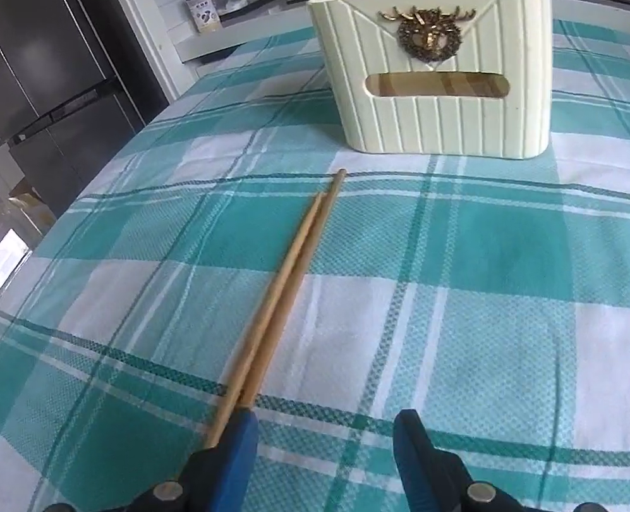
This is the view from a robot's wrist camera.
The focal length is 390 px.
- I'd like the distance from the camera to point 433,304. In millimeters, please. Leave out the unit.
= 185
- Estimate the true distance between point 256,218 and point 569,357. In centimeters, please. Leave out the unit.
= 22
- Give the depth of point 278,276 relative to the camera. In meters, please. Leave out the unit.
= 0.22
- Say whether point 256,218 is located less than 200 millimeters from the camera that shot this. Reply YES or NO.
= NO
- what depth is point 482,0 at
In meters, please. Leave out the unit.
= 0.18
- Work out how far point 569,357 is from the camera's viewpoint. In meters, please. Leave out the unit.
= 0.14
